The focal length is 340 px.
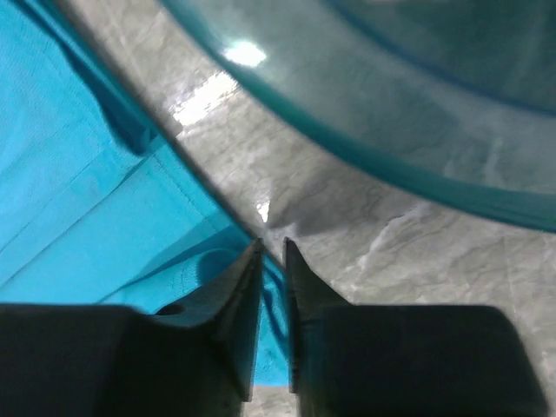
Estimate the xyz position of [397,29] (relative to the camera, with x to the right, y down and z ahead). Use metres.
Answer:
(0.036, -0.057, 0.108)

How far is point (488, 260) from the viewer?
14.5cm

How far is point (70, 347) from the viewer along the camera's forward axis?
0.03m

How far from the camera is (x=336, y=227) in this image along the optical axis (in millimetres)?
151

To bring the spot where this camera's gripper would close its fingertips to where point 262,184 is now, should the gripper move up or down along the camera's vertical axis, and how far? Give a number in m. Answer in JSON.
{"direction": "up", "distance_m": 0.028}

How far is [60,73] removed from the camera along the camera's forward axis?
13.6cm

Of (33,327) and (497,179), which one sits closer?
(33,327)

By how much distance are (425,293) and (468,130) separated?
79mm

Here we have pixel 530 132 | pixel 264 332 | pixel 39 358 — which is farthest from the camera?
pixel 264 332

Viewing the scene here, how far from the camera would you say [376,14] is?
0.11 m

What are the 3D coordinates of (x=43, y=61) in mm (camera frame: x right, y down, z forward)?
(-97, -58, 135)

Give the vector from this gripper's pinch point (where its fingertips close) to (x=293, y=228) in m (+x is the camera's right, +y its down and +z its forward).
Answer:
(0.009, -0.009, 0.007)

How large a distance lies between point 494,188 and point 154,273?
164 mm

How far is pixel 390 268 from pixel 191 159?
102 millimetres

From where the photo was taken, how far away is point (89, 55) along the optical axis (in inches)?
5.05

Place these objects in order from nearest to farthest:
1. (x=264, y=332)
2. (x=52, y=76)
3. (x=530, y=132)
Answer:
(x=530, y=132) → (x=52, y=76) → (x=264, y=332)

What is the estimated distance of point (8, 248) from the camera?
0.20m

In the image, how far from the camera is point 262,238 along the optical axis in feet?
0.53

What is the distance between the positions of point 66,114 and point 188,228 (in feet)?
0.24

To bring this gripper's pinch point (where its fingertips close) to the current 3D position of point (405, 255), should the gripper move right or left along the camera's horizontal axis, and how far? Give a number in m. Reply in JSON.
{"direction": "right", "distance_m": 0.059}

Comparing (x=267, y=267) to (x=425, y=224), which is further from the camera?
(x=267, y=267)

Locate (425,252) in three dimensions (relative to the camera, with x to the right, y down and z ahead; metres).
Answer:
(0.062, 0.020, 0.149)

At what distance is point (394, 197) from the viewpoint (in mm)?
139

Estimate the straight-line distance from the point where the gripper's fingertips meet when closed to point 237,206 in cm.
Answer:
2.5

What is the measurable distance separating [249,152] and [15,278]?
6.98 inches

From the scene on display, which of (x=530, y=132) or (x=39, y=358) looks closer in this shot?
(x=39, y=358)

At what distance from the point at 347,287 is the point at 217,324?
112 millimetres
